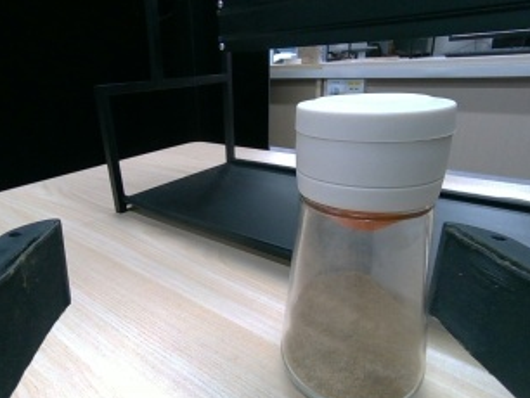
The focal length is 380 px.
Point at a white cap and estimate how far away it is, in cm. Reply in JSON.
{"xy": [373, 141], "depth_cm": 13.3}
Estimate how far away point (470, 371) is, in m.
0.190
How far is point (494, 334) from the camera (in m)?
0.079
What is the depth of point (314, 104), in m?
0.155
